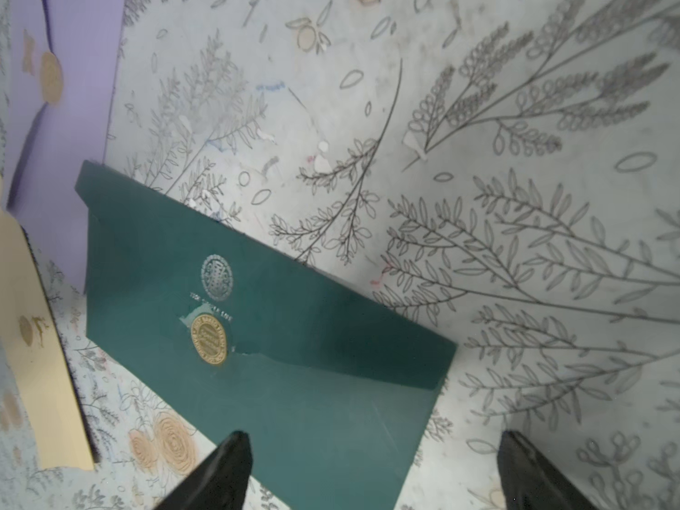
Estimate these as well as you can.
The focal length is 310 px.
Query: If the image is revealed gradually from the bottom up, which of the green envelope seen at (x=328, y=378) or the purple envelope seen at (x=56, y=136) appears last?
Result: the purple envelope
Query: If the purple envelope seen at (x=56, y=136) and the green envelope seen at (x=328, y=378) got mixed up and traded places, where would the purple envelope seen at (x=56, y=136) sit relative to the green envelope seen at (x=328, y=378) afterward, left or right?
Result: right
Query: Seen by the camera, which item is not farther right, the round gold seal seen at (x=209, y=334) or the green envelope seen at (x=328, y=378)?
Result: the round gold seal
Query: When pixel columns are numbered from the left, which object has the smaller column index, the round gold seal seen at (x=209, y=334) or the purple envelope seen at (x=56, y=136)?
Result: the purple envelope
